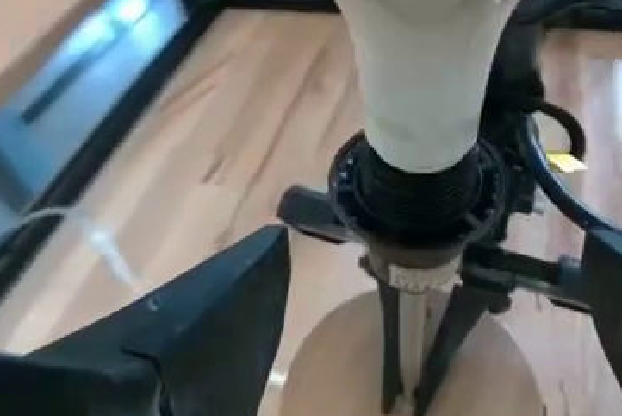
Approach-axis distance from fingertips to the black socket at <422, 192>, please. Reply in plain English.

The along-axis distance from the fingertips to the black socket at <422, 192> works out to 6.9 cm.

